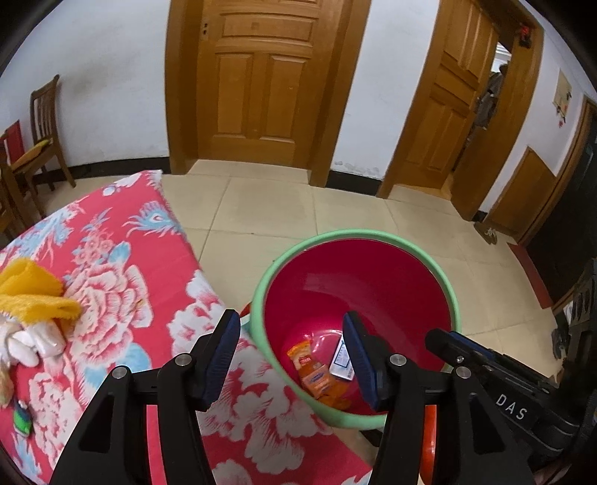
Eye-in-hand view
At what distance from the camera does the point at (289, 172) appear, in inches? 57.1
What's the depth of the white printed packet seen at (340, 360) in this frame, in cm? 40.8
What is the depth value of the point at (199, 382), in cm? 6.7
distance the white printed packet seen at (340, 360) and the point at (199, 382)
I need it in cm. 39.7
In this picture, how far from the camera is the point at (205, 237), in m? 0.983
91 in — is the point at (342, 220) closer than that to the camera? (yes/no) yes
